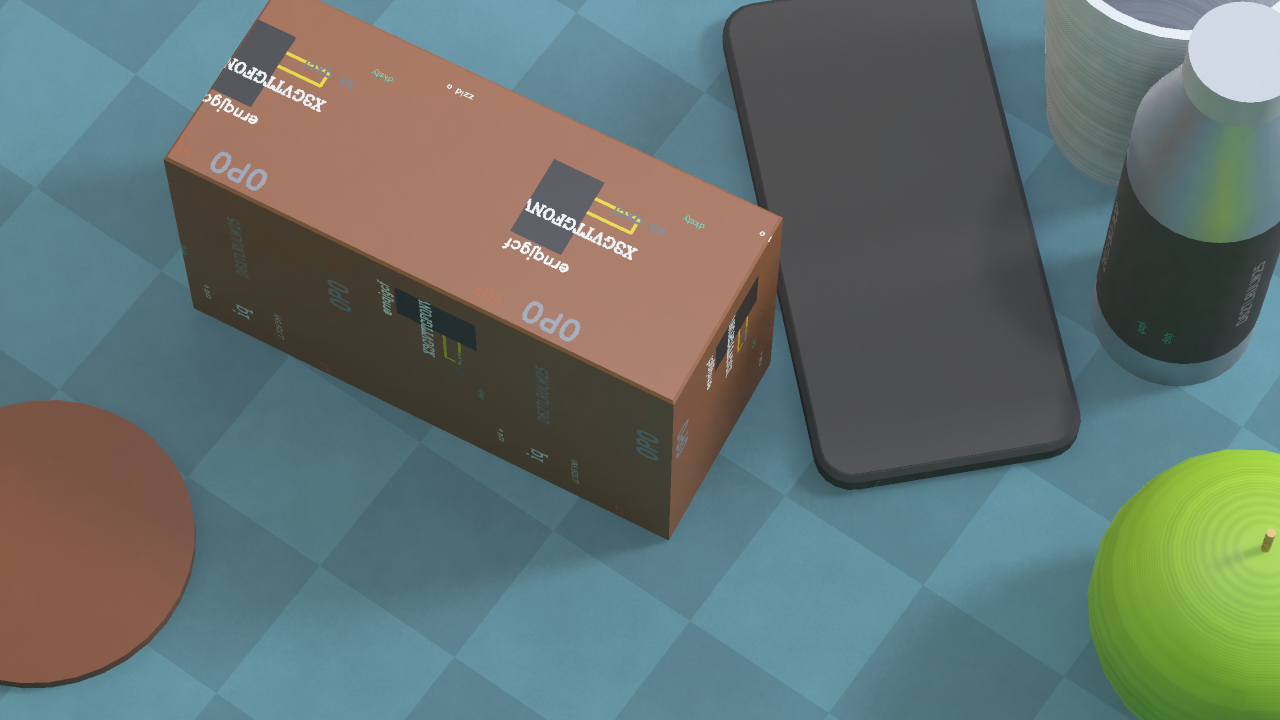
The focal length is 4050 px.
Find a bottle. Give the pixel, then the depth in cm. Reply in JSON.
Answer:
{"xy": [1197, 207], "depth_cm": 107.4}

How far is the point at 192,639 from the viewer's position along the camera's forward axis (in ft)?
3.714

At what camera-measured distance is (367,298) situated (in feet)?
3.629

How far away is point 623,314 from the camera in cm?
107.5

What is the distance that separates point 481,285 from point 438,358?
0.148ft

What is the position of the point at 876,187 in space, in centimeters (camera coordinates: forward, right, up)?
(118.7, 6.9, 5.1)

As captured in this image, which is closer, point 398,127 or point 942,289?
point 398,127

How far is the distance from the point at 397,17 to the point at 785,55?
0.387 feet

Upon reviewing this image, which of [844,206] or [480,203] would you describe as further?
[844,206]

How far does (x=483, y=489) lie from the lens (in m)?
1.153

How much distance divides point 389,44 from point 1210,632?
0.899 ft

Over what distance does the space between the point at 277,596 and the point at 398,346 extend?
8.0 centimetres

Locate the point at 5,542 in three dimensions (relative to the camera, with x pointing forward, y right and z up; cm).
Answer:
(114.0, -17.9, -5.1)

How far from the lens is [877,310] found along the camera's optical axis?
116.9 centimetres

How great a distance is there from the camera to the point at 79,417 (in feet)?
3.796

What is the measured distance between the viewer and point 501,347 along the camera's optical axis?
1.089 m

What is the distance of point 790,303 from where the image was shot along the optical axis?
46.07 inches
